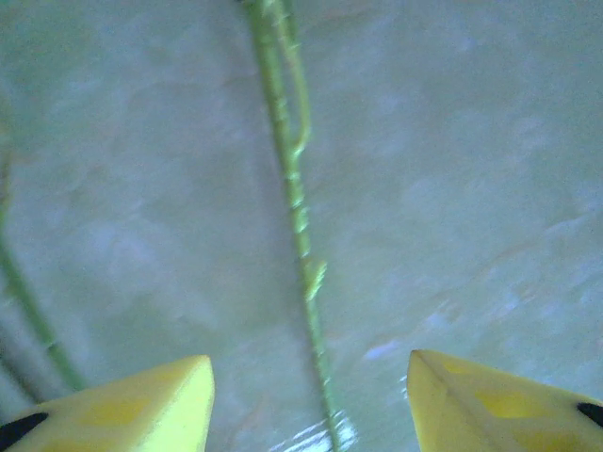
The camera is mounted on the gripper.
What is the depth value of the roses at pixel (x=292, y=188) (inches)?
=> around 5.4 inches
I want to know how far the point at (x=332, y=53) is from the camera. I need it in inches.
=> around 5.2 inches
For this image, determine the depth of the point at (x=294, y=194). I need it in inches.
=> around 5.4 inches
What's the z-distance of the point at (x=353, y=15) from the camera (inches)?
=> around 5.1 inches
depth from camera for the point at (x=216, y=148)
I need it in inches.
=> around 5.3 inches
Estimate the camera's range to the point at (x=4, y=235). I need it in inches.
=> around 5.4 inches
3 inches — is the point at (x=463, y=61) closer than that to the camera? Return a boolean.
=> false
